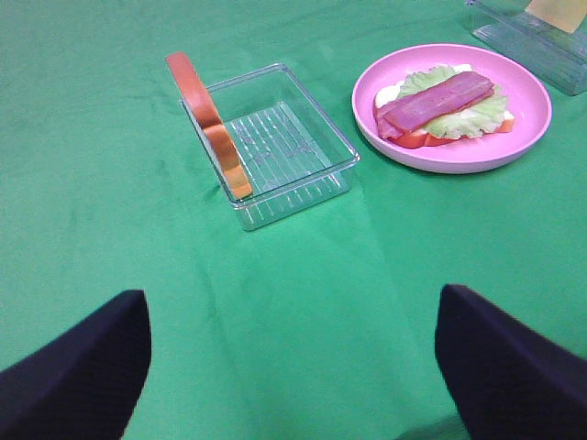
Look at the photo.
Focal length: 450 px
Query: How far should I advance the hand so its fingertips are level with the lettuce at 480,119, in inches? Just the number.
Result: 15.0
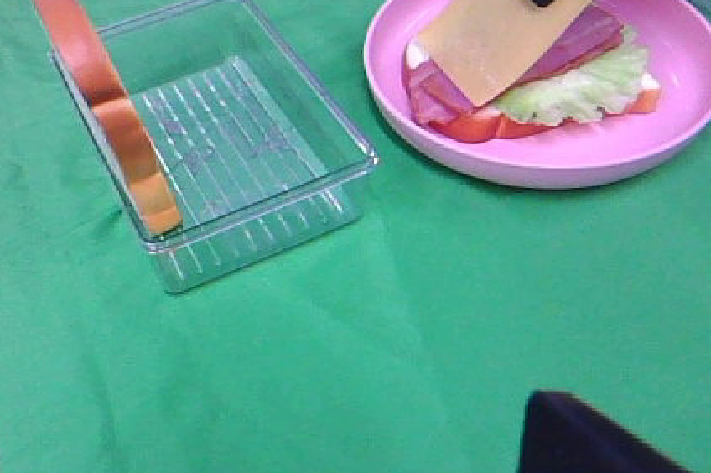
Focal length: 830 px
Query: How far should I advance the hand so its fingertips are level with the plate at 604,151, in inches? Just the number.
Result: 14.4
